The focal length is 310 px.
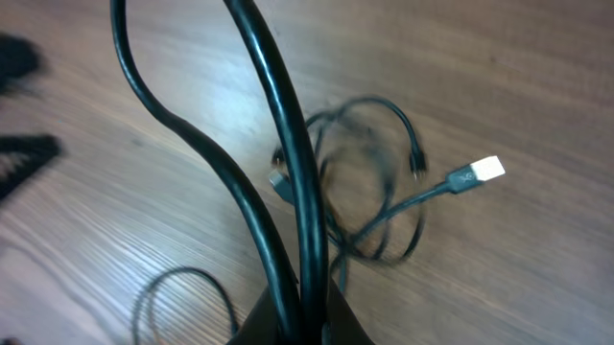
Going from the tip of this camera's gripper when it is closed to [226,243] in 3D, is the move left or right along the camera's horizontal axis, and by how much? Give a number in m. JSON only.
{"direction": "left", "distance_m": 0.091}

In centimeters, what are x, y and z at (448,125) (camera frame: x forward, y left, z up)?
(31.4, -14.7, 4.7)

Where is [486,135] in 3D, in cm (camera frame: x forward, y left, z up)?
(30.5, -18.1, 3.6)

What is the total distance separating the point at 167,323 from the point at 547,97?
48.5 centimetres

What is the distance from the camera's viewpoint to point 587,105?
28.5 centimetres

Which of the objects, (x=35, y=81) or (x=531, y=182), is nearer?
(x=531, y=182)

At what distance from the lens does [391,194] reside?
32.4 centimetres

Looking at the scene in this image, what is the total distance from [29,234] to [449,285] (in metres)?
0.558

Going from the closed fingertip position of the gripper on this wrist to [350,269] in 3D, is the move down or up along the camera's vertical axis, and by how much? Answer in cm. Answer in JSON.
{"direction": "down", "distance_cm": 6.9}

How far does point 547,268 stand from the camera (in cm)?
28.6

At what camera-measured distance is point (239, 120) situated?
371 mm

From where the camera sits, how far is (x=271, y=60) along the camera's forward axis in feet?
0.227

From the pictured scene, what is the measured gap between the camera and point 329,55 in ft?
1.143

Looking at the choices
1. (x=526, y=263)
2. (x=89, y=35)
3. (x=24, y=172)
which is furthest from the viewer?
(x=89, y=35)

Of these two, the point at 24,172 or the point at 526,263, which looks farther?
the point at 526,263

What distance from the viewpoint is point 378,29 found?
1.104ft

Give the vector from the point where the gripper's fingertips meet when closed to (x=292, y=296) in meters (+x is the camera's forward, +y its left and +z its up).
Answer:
(-0.027, 0.002, 0.008)

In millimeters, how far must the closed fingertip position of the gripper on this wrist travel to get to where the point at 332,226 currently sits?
246

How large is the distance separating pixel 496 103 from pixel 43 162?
0.379 metres

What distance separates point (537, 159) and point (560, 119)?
0.140 feet

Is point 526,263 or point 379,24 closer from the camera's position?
point 526,263

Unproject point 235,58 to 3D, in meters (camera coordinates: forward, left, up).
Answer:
(0.377, 0.083, 0.137)

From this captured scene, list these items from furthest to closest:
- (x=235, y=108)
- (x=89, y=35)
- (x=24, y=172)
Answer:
(x=89, y=35) → (x=235, y=108) → (x=24, y=172)

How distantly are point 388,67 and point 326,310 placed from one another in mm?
312

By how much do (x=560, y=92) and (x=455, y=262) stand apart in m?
0.190

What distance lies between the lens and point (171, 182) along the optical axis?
39.0cm

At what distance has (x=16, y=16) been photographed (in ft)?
1.550
